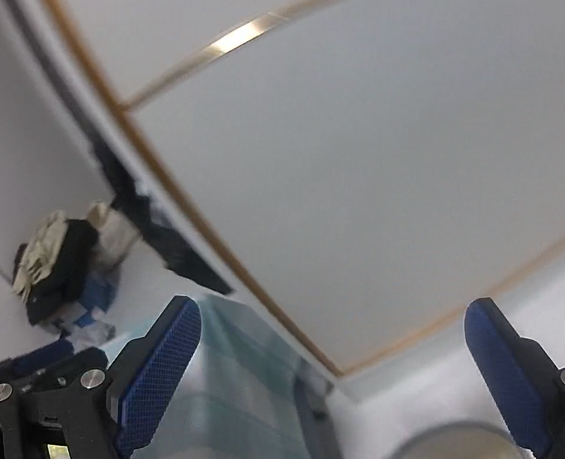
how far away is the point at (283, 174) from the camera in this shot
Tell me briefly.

The point at (283, 174) lies at roughly 39.7 centimeters from the camera.

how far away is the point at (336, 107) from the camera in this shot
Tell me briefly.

The point at (336, 107) lies at roughly 36.1 centimeters from the camera.

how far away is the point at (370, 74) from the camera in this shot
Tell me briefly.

The point at (370, 74) lies at roughly 34.4 centimeters from the camera.

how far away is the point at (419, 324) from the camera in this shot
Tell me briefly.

The point at (419, 324) lies at roughly 58.8 centimeters from the camera.

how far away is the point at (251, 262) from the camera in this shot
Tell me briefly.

The point at (251, 262) lies at roughly 45.7 centimeters from the camera.

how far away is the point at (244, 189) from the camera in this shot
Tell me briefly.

The point at (244, 189) lies at roughly 40.0 centimeters from the camera.

